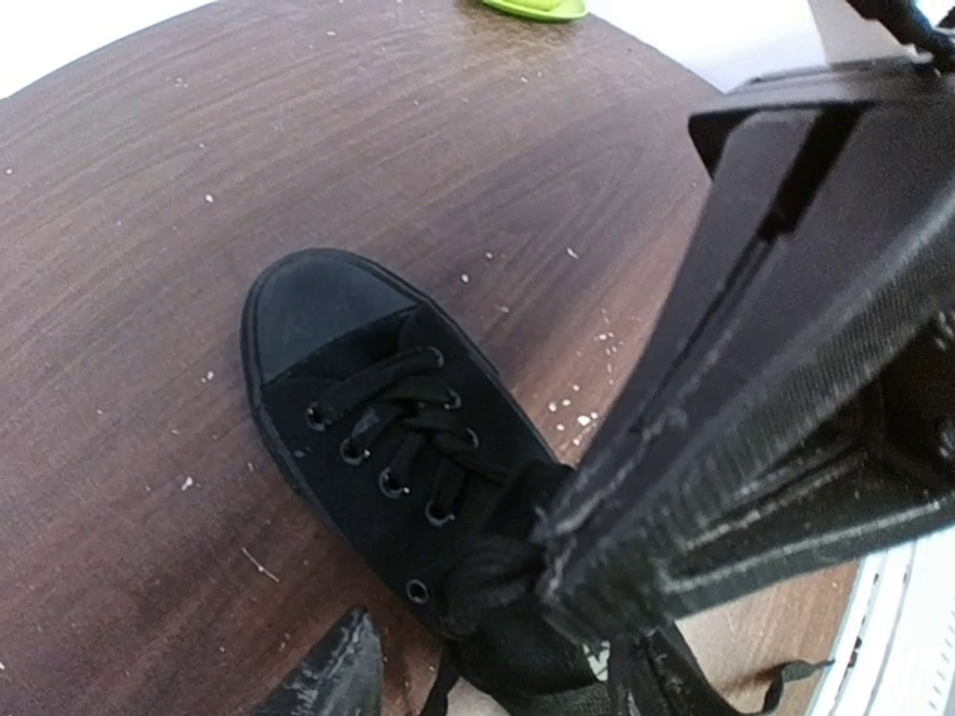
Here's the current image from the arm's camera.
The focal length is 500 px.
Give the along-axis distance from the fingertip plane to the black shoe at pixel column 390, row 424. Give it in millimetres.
70 millimetres ahead.
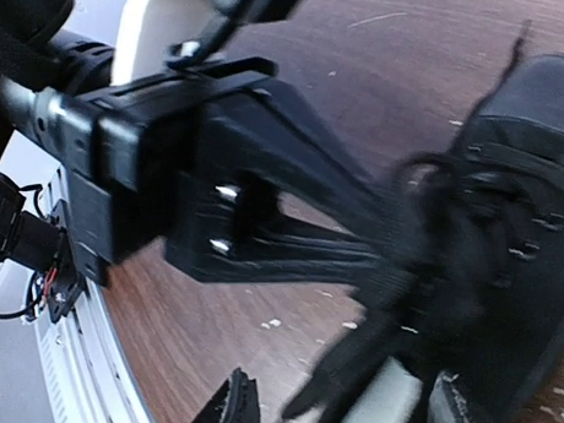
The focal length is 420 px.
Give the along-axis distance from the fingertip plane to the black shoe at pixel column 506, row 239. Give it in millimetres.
63 millimetres ahead.
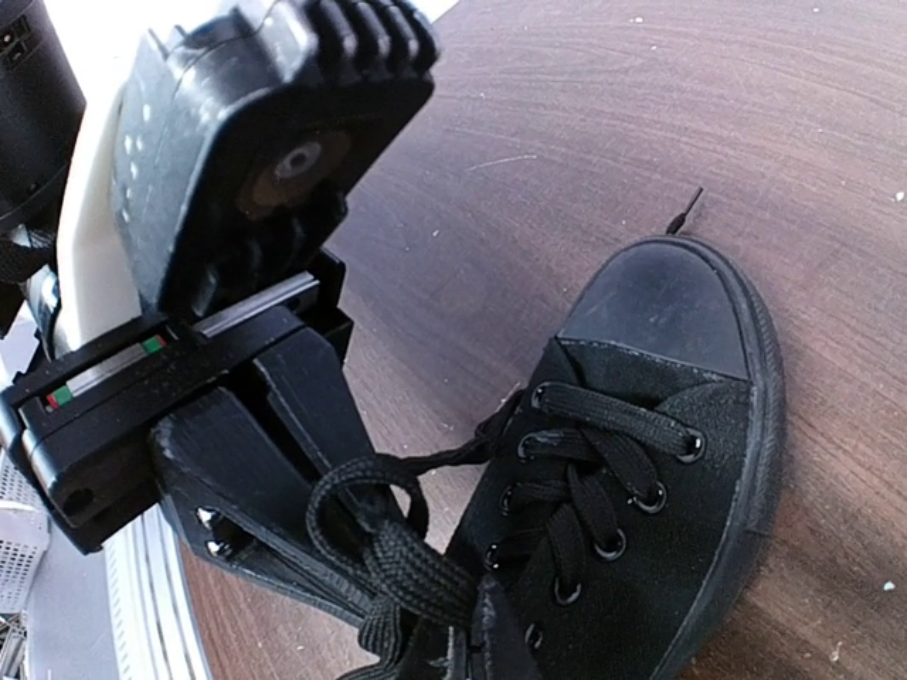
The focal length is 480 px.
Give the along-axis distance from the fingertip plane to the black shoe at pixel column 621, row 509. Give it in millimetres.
24 millimetres ahead.
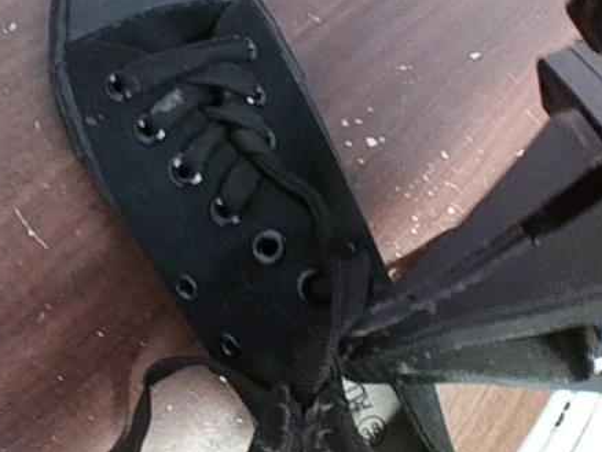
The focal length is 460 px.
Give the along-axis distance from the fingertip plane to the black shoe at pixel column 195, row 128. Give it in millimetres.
62 millimetres ahead.
